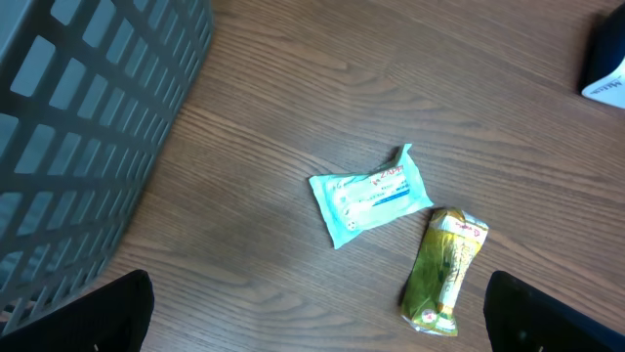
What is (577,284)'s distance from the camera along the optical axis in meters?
0.401

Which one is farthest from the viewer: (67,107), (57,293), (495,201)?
(495,201)

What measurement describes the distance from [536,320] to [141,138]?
11.97 inches

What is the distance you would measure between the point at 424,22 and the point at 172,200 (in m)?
0.376

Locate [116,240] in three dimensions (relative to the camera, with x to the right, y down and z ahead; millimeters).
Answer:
(-212, 68, 338)

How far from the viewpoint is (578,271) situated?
40.2cm

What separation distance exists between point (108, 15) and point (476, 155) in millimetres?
393

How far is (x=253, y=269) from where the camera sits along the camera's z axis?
0.365 metres

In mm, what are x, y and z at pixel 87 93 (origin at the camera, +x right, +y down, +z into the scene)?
(-131, -48, 181)

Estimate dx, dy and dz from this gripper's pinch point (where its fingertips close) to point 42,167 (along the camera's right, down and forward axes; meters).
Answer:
(-0.147, -0.039, 0.075)

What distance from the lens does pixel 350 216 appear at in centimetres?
35.2

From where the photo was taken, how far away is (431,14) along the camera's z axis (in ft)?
1.314

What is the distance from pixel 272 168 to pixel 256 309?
163 millimetres

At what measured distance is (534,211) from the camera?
40.0 cm

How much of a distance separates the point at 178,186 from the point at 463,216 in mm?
323

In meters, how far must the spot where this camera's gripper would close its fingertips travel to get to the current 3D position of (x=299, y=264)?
0.283

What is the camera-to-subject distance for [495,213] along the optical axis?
0.395 m

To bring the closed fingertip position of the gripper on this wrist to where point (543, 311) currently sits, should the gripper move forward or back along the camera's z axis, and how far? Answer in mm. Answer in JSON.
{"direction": "back", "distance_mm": 27}

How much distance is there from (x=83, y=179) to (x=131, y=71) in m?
0.081

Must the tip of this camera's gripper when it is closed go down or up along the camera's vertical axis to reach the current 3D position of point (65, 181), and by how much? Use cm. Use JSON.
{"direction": "up", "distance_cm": 3.1}

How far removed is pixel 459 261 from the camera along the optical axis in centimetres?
33.5

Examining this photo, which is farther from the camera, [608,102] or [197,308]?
[608,102]

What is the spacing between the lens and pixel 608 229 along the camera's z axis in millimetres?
409

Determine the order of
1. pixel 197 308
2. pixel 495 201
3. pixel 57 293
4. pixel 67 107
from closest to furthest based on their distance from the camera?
pixel 67 107 → pixel 57 293 → pixel 197 308 → pixel 495 201

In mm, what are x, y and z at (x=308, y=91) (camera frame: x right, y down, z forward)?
(-7, -102, 381)

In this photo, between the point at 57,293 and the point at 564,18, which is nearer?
the point at 57,293
